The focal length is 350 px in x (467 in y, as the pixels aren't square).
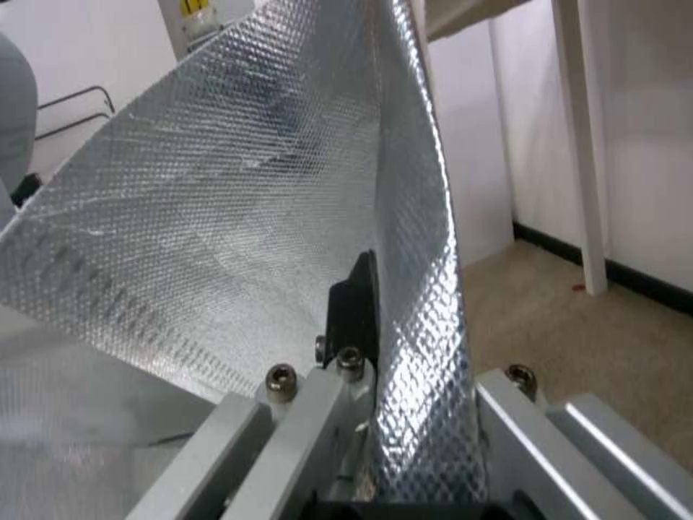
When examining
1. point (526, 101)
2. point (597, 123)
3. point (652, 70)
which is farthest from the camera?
point (526, 101)

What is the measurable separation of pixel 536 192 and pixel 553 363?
55.5 centimetres

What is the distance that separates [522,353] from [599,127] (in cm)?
50.7

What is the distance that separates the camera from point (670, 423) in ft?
2.209

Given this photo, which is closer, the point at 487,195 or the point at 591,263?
the point at 591,263

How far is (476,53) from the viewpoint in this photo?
49.61 inches

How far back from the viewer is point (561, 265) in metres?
1.199

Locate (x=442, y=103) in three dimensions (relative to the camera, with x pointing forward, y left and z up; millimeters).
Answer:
(1279, -346, 434)

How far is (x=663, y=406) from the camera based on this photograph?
70.3cm

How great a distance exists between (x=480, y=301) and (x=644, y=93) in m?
0.610

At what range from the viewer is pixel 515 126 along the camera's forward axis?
1.268 meters

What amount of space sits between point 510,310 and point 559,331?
0.543 feet

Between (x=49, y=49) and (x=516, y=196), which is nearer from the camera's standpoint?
(x=516, y=196)

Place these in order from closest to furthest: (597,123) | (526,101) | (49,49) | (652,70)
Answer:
(652,70) < (597,123) < (526,101) < (49,49)

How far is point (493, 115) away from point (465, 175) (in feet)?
0.630

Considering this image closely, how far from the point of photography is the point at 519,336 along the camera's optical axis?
1.004 m

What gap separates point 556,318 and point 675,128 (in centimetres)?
43.6

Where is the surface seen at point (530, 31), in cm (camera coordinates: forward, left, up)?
(108.5, -56.8, 54.0)

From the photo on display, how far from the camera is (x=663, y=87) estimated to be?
0.769 metres

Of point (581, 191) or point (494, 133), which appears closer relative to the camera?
point (581, 191)

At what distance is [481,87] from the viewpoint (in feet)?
4.225

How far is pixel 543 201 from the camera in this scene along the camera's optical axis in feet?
4.063

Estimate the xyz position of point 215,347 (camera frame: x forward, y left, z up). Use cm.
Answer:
(18.3, 6.9, -3.4)
